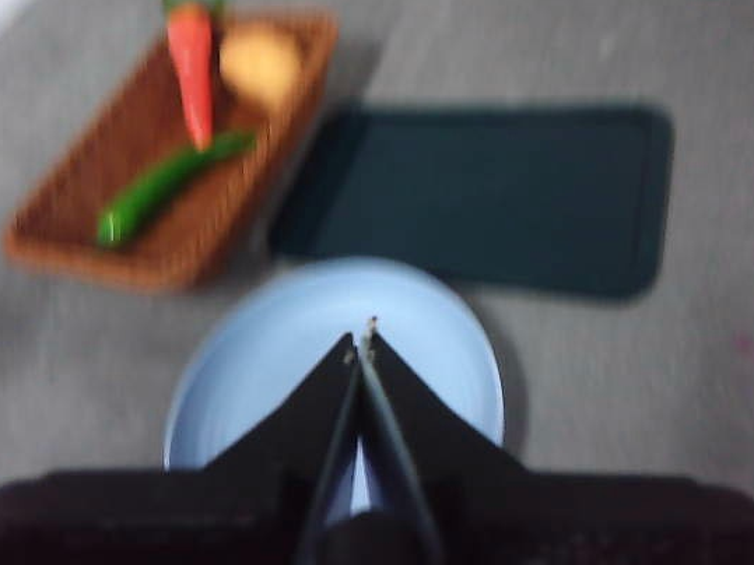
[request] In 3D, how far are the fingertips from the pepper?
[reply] 42.6 cm
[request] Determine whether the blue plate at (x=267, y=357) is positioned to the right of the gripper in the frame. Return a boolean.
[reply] false
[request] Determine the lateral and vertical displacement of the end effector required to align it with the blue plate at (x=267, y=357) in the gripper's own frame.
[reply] 6.3 cm left and 16.1 cm down
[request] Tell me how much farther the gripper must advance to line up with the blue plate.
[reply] 25.7 cm
